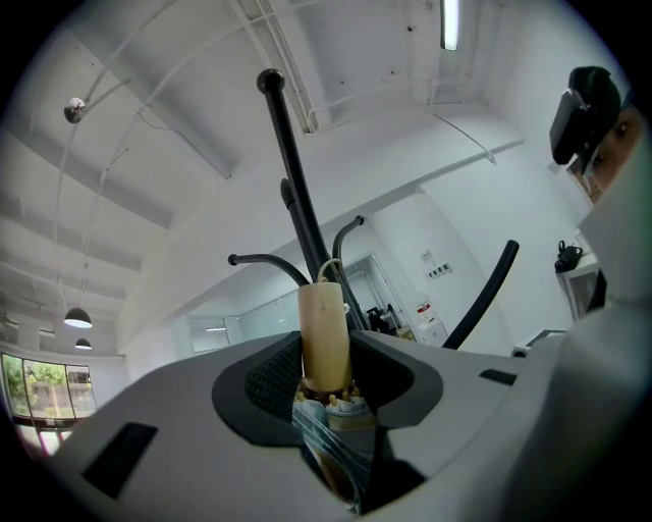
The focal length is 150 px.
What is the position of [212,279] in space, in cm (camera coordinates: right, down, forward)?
(-109.1, 20.9, 131.1)

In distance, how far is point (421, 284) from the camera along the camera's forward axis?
198.0 centimetres

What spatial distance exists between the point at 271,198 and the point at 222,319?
119.10 inches

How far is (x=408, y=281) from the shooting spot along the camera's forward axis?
2513 mm

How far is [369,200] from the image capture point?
43.76 inches

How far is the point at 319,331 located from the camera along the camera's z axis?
0.089 meters

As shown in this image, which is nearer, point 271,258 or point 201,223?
point 271,258

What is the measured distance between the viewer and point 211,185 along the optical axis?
5.662 feet

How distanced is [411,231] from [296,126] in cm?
181.4

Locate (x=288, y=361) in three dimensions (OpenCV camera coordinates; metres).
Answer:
(-0.020, 0.059, 0.078)

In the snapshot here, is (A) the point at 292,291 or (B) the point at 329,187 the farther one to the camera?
(A) the point at 292,291

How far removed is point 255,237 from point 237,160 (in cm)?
128.3

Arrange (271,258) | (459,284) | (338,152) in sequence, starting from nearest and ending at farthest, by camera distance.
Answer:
(271,258)
(459,284)
(338,152)

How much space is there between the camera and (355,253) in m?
3.102

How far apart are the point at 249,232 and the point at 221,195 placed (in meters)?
0.919

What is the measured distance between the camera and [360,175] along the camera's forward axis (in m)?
1.209

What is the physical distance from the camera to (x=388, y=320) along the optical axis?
5.127m

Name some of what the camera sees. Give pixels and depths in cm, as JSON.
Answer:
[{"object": "coat stand", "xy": [296, 184], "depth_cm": 12.5}]
